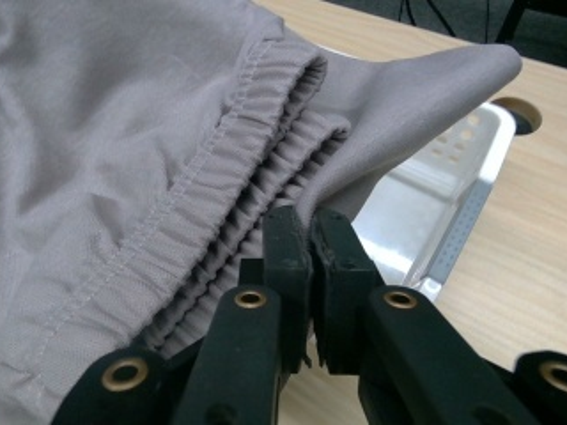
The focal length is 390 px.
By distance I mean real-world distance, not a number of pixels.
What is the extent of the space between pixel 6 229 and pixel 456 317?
290mm

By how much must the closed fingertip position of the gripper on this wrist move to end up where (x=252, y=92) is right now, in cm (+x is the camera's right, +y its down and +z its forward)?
(-1.5, -4.9, 1.9)

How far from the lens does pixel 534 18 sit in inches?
51.79

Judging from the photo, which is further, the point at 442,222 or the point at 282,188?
the point at 442,222

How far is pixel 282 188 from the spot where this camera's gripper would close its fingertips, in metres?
0.022

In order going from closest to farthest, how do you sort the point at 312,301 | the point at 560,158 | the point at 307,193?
1. the point at 312,301
2. the point at 307,193
3. the point at 560,158

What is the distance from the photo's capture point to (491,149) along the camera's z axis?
267 millimetres

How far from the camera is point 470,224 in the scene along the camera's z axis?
0.796ft

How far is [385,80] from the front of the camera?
0.436 feet

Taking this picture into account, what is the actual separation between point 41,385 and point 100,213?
62 millimetres

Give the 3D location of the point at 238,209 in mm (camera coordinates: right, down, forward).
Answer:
(-14, -1, 121)

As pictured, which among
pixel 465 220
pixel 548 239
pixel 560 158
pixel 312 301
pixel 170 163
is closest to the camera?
pixel 312 301

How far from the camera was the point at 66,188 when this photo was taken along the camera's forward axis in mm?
155

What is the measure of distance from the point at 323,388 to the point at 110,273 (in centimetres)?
21.4

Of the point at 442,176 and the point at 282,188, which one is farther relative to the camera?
the point at 442,176

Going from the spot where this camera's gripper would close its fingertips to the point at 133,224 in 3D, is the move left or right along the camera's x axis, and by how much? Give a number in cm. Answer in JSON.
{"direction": "left", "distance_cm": 5.7}

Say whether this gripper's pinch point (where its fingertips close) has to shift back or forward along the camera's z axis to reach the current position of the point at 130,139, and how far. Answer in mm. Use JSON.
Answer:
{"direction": "forward", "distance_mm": 49}

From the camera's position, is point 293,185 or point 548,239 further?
point 548,239

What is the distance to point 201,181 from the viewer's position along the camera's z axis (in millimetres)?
122

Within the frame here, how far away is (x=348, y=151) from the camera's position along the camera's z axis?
0.382 feet

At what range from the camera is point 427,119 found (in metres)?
0.108

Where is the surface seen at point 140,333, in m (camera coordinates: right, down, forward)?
(-0.038, 0.033, 0.101)

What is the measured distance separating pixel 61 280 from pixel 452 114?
0.127 metres

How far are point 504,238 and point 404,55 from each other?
0.771ft

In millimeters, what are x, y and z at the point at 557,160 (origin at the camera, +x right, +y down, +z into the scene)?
(245, -47, 353)

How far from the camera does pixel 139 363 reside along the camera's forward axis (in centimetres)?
5.7

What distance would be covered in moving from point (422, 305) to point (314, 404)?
0.770 ft
